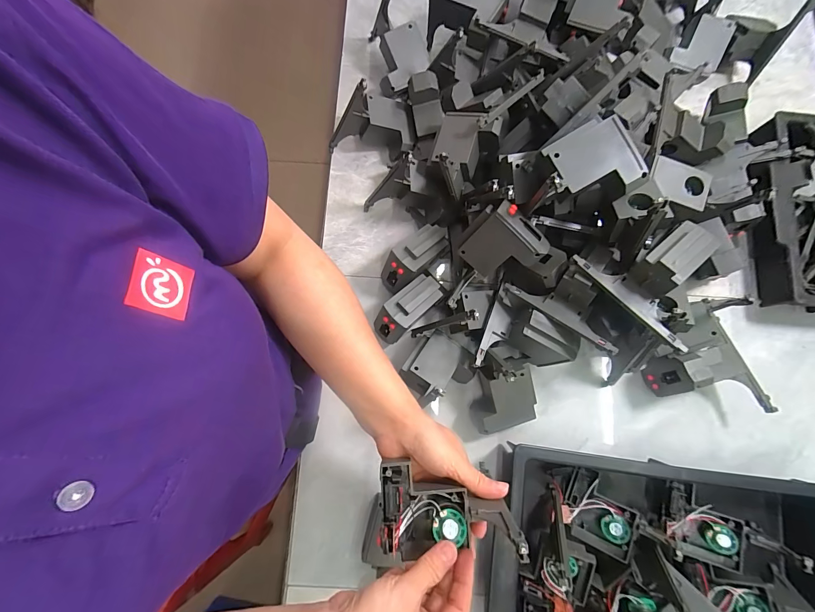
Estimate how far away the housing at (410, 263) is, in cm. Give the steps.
Endpoints: (382, 280), (445, 228)
True span ≈ 11.0 cm
Span in the image = √((445 - 382)² + (280 - 228)²) = 82 px
Focal length ≈ 350 px
Depth = focal length · true span / span in the image = 350 · 11.0 / 82 = 47.0 cm
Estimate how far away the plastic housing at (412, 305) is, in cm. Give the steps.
Endpoints: (378, 336), (435, 279)
True span ≈ 10.5 cm
Span in the image = √((435 - 378)² + (336 - 279)²) = 81 px
Depth = focal length · true span / span in the image = 350 · 10.5 / 81 = 45.4 cm
